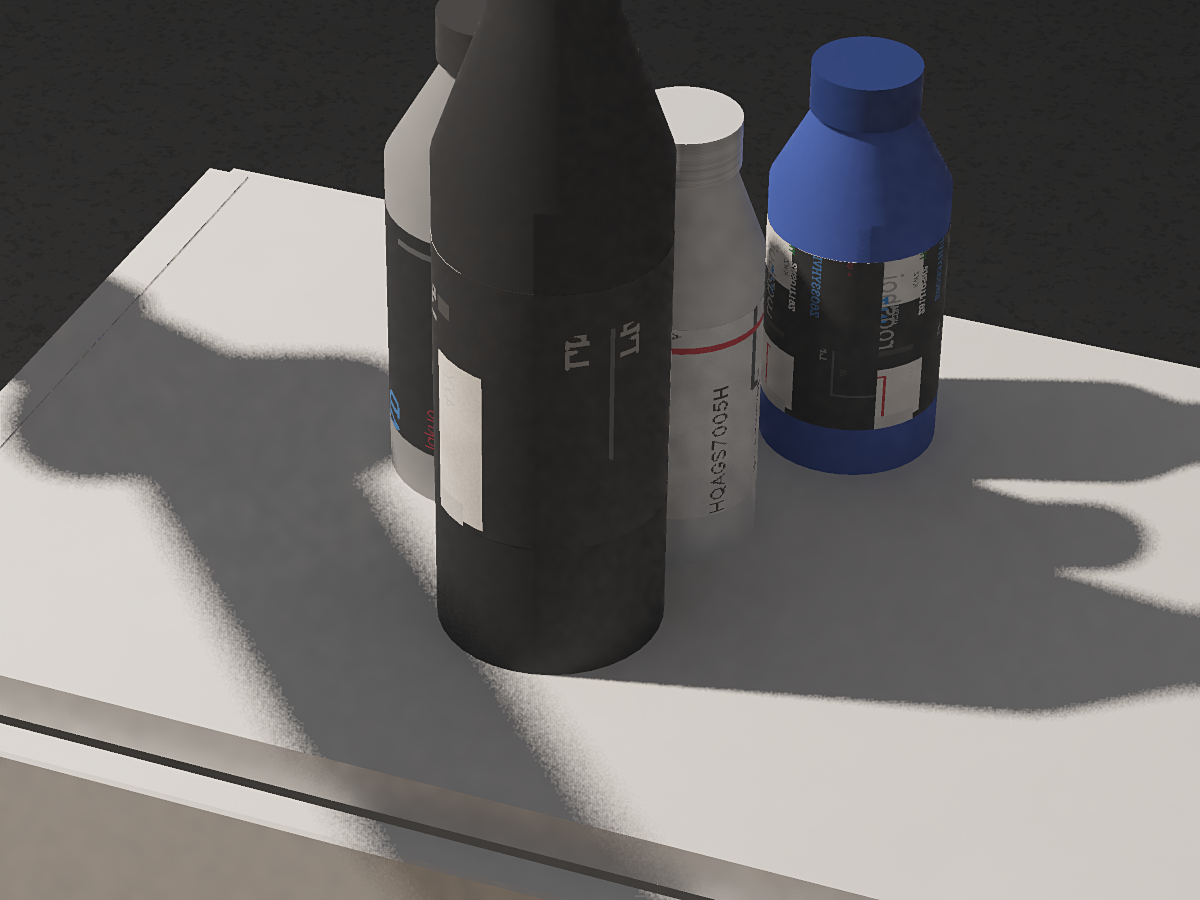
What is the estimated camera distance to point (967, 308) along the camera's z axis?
319.0 cm

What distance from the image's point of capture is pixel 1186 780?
3.016 feet

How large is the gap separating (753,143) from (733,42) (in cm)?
19.8

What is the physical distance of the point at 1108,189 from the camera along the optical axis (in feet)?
11.03

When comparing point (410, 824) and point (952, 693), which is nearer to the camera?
point (952, 693)

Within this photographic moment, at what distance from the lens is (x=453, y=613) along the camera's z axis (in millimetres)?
957

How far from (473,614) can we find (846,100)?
0.17 m

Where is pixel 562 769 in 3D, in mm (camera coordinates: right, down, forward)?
(-9, 79, 920)

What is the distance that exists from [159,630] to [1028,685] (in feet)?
0.74

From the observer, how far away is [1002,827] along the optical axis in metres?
0.90

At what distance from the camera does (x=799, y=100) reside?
3491 millimetres

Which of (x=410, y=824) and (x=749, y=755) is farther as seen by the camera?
(x=410, y=824)

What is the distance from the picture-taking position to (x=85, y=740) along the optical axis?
1091 millimetres

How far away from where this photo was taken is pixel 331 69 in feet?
11.58

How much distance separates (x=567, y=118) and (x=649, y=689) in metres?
0.16

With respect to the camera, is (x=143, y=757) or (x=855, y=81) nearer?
(x=855, y=81)

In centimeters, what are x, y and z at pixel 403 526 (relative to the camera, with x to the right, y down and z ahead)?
(-5.3, 2.1, 100.5)

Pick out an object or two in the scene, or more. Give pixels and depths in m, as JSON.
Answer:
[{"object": "bottle", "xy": [856, 267], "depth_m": 0.989}]
